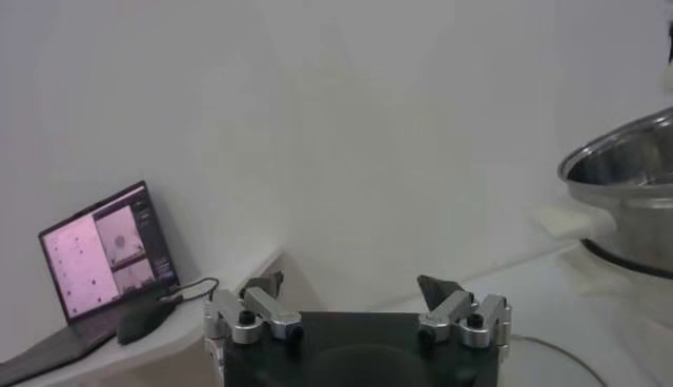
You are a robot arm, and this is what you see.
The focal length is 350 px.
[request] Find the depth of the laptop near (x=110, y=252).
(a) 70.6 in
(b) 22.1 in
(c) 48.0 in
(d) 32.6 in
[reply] d
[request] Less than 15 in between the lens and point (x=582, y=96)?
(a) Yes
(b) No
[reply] b
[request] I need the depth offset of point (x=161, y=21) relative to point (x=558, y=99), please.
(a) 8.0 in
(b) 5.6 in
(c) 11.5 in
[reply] b
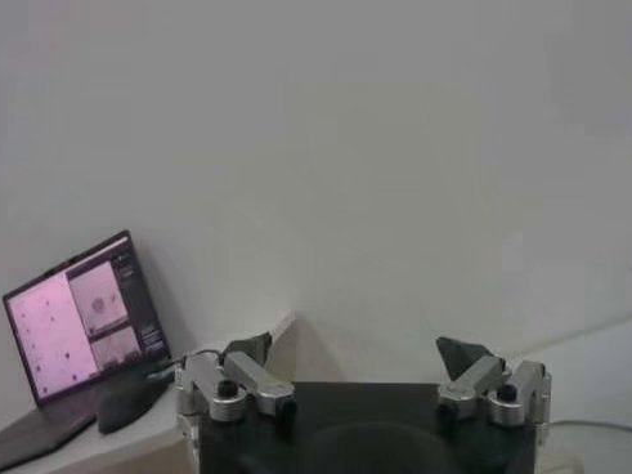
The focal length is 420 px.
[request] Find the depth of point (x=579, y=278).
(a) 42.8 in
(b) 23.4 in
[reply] b
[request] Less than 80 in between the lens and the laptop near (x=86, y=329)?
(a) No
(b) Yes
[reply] b
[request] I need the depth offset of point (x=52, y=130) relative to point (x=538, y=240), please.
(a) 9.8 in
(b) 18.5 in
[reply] a
